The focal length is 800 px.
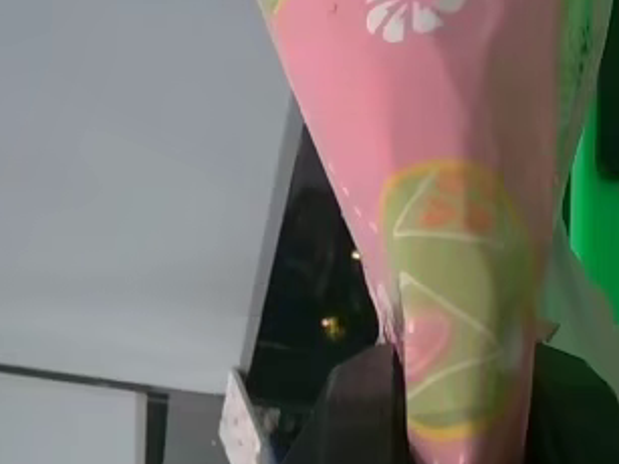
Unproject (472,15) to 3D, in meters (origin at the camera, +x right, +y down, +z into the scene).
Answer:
(0.016, -0.021, 0.079)

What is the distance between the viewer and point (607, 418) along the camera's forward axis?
0.067m

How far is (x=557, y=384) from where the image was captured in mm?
72

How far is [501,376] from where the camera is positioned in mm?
65

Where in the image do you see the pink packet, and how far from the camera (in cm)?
(438, 63), 7.7 cm

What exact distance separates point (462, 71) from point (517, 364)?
0.028m

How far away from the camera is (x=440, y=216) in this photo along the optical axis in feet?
0.229

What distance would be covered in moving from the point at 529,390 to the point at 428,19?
38 mm

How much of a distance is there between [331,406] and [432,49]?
0.036 m

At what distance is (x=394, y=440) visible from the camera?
0.066 meters

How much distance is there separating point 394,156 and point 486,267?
1.5 centimetres

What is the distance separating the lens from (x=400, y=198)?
73mm

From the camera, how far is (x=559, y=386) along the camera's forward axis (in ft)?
0.235

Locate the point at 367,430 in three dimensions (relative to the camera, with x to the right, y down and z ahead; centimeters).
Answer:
(0.5, 1.7, 6.7)

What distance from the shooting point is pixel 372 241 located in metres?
0.075
